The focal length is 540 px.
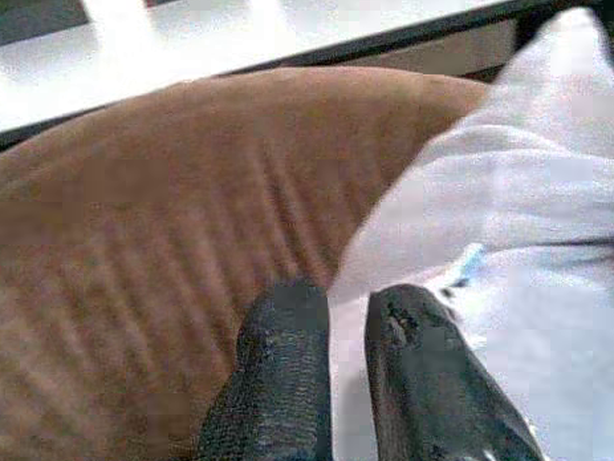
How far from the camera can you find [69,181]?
533mm

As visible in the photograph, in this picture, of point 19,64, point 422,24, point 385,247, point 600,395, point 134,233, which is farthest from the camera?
point 19,64

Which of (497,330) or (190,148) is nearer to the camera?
(497,330)

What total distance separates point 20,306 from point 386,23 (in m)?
0.53

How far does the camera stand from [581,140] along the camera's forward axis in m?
0.20

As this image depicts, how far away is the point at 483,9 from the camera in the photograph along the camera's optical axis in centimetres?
66.9

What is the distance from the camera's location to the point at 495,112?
22.1 cm

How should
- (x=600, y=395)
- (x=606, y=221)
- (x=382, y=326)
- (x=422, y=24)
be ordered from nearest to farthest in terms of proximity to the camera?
(x=382, y=326) < (x=600, y=395) < (x=606, y=221) < (x=422, y=24)

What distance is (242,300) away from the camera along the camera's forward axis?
0.55m

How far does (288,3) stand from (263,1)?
71 mm

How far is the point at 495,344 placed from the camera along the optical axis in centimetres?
13.6

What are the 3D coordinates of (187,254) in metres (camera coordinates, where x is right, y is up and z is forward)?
(-0.120, -0.025, 0.541)

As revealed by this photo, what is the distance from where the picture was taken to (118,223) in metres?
0.53

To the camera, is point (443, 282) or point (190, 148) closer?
point (443, 282)

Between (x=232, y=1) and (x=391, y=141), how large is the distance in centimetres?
61.8

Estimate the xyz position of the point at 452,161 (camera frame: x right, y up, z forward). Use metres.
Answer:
(0.054, 0.025, 0.203)

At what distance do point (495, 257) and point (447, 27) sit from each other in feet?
1.89

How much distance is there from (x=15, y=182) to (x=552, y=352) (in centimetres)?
53.3

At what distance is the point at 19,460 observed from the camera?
0.49 metres

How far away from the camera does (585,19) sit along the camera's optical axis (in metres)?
0.24

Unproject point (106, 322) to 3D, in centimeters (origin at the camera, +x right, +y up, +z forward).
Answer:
(-20.0, -9.1, 52.9)

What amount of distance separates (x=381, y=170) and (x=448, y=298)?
15.26 inches
